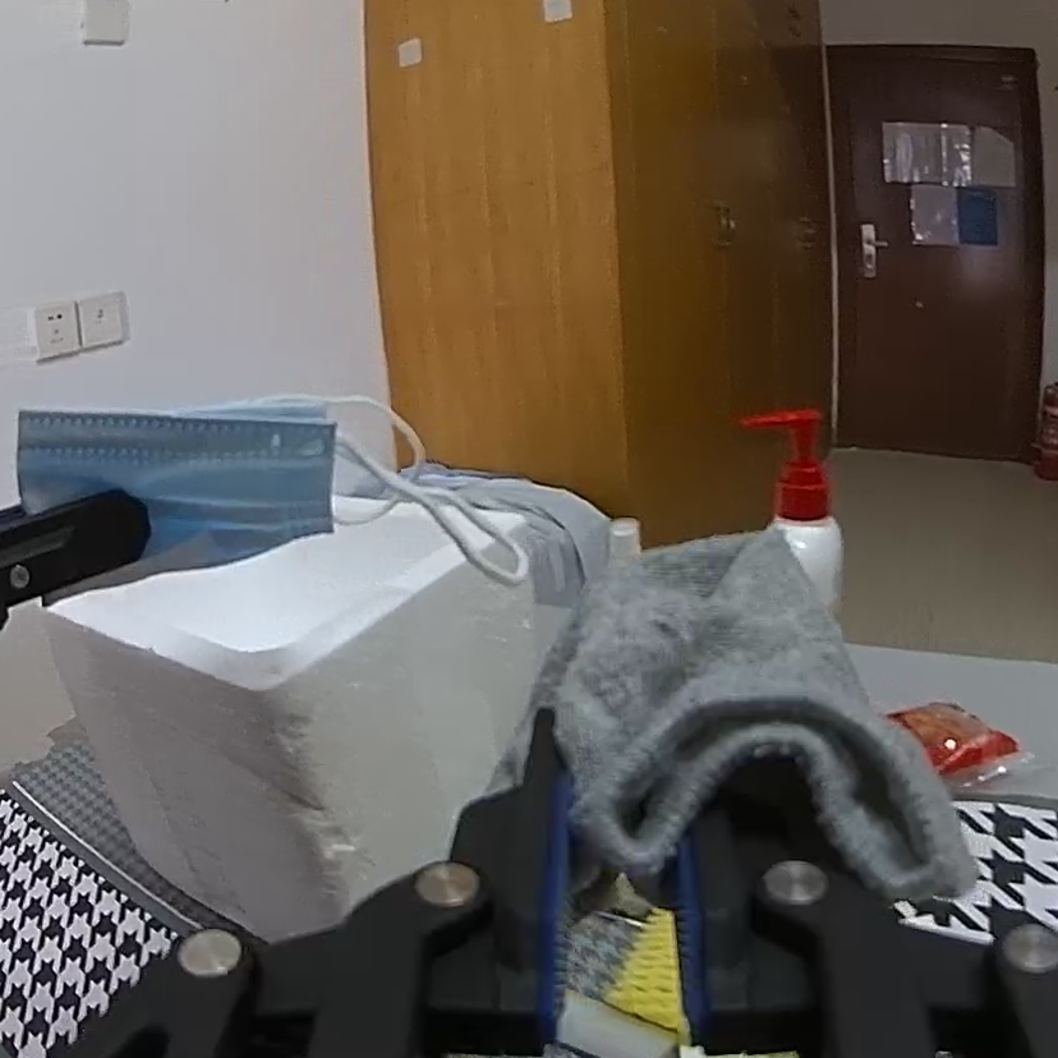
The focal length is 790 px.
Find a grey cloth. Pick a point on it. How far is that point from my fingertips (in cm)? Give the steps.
Where the fingertips would meet: pixel (622, 745), depth ≈ 12.9 cm
Grey cloth: pixel (717, 695), depth ≈ 9.3 cm
Ahead = object depth − fingertip depth = 9.3 − 12.9 = -3.6 cm
Right of the fingertips ≈ 1.1 cm
Down from the fingertips ≈ -1.6 cm
Distance = √(ahead² + right² + down²) = √((-3.6)² + 1.1² + (-1.6)²) = 4.1 cm
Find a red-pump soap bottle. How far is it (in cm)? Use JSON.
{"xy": [800, 506], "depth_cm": 37.8}
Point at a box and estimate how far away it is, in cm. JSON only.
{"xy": [308, 685], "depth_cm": 23.8}
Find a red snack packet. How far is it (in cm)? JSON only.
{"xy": [955, 734], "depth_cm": 39.3}
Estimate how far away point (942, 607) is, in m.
2.190
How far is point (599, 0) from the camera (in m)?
1.228
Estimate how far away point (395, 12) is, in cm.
139.0
